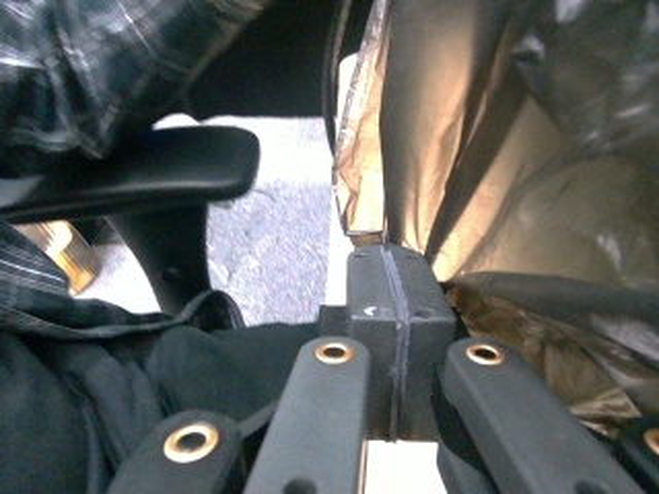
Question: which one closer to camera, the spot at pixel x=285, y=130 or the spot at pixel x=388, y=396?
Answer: spot at pixel x=388, y=396

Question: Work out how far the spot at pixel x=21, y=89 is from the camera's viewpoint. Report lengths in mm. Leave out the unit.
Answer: 309

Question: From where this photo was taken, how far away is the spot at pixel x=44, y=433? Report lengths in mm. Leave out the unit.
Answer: 245

